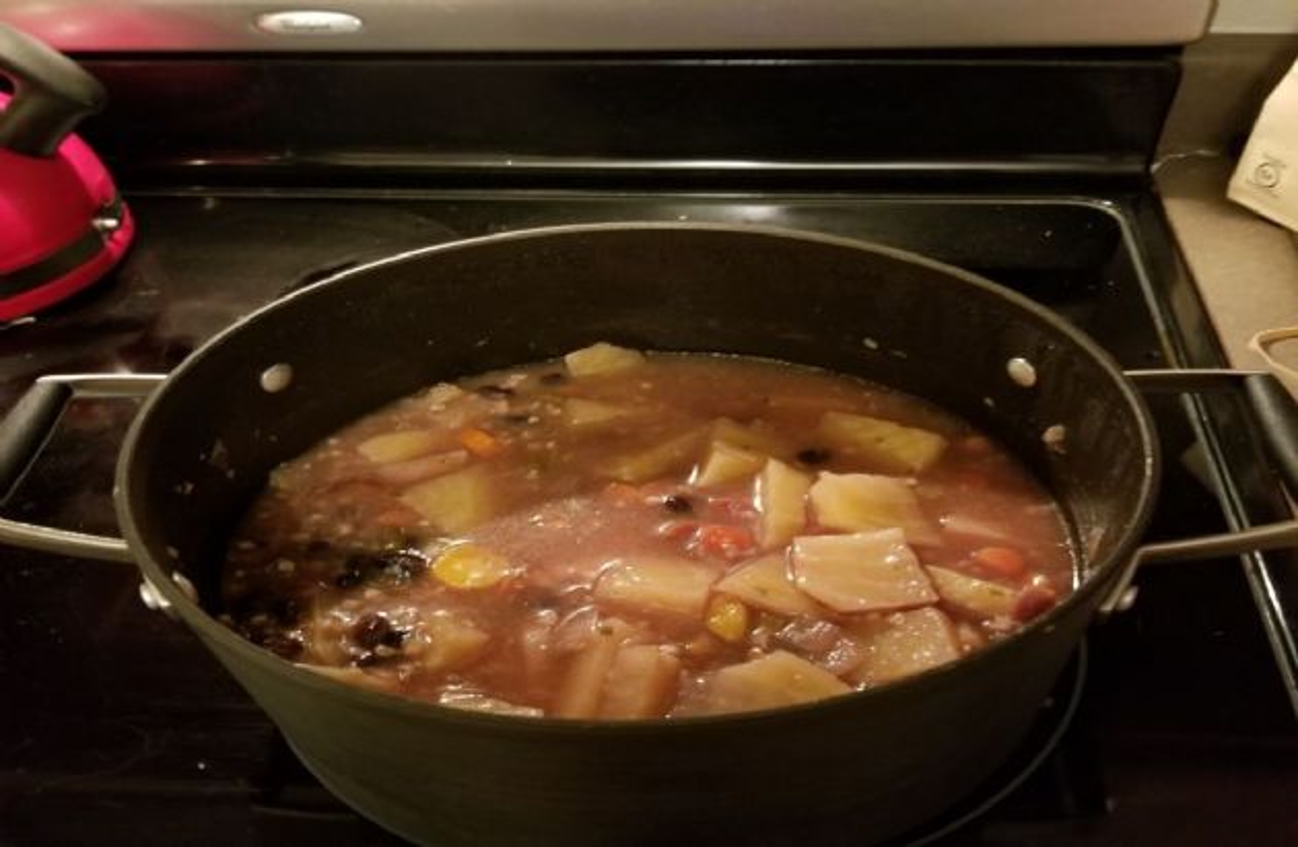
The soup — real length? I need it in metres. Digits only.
0.273
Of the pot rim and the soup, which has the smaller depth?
pot rim
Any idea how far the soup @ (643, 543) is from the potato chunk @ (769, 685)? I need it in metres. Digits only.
0.096
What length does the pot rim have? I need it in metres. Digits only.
0.266
